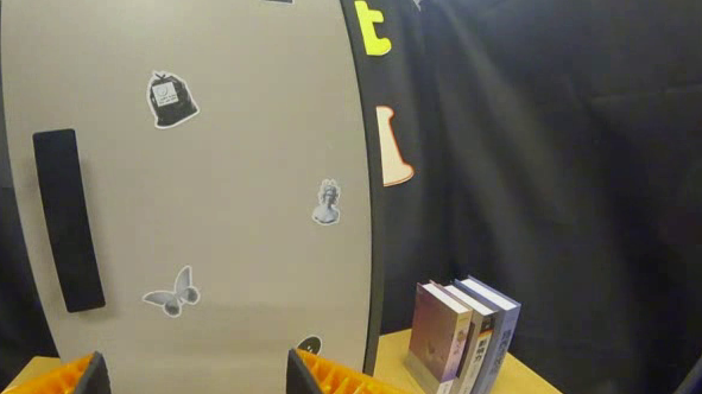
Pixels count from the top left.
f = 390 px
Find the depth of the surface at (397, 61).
Looks like 1.43 meters.
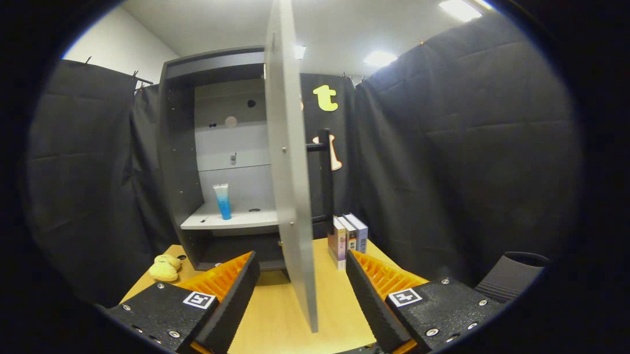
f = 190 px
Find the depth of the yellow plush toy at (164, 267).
Looks like 0.50 meters.
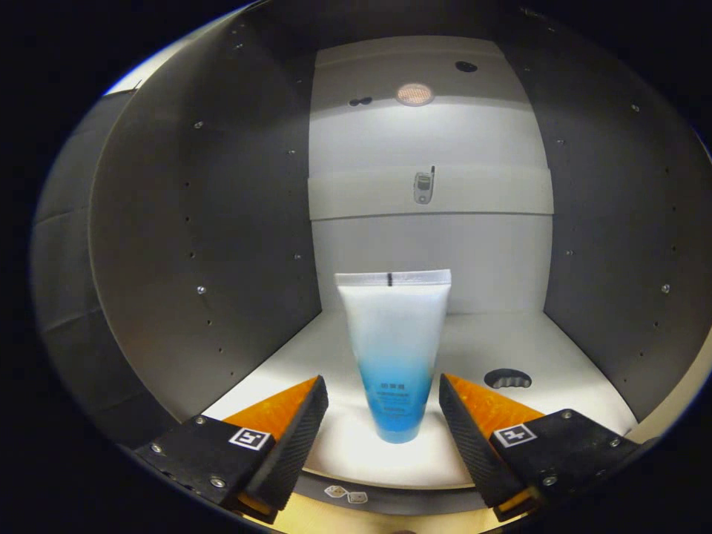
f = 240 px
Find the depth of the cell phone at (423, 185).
Looks like 0.28 meters.
